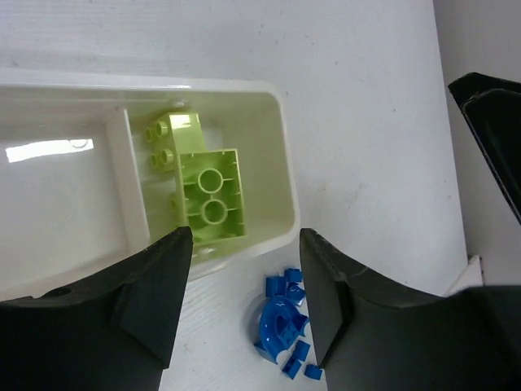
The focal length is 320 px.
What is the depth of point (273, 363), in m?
0.27
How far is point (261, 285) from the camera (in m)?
0.27
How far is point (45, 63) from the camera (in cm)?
17.0
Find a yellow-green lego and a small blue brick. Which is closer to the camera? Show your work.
Yellow-green lego: at (207, 199), depth ≈ 17.7 cm
Small blue brick: at (315, 375), depth ≈ 29.8 cm
Depths: 17.7 < 29.8
Answer: yellow-green lego
